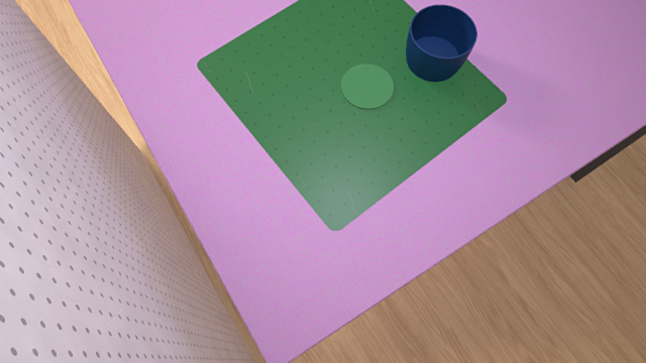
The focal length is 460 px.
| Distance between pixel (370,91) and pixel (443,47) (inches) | 7.2 |
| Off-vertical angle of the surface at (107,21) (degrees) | 90 |
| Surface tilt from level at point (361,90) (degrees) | 0 |
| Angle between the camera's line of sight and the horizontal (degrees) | 68 |
